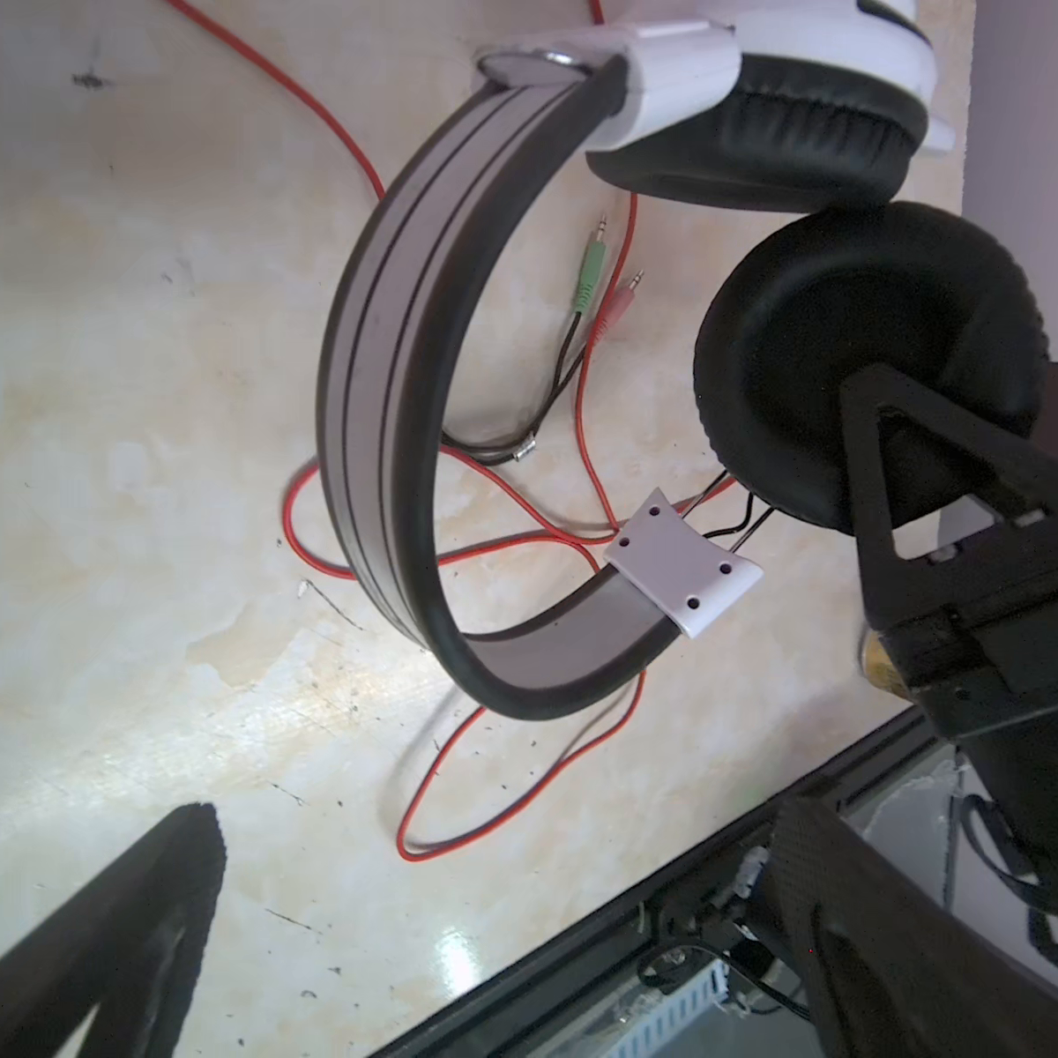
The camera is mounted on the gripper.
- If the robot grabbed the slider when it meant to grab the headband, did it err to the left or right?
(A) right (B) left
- A
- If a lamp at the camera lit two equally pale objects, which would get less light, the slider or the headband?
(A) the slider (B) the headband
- A
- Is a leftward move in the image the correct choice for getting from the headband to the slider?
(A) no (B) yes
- A
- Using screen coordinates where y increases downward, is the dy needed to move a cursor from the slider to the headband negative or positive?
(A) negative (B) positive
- A
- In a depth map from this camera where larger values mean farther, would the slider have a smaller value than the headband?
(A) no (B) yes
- A
